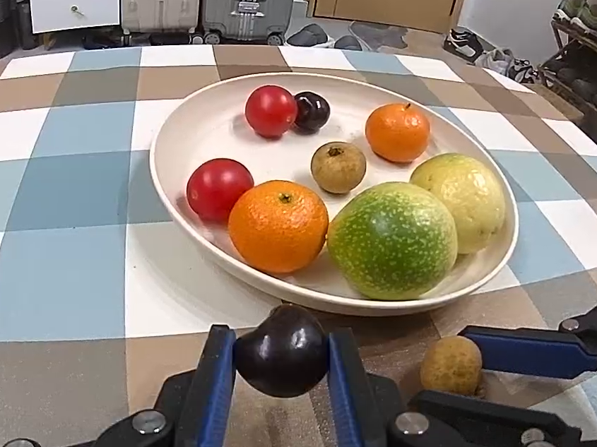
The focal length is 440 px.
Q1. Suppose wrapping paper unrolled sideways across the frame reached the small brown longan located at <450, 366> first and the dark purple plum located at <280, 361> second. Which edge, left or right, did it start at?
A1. Right.

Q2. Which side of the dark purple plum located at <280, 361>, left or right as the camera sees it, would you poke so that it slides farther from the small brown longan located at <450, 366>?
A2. Right.

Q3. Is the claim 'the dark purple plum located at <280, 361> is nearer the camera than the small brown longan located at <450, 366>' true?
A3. Yes.

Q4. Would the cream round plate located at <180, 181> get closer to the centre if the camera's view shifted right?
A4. No.

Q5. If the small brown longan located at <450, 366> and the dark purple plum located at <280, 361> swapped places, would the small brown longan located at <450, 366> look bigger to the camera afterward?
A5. Yes.

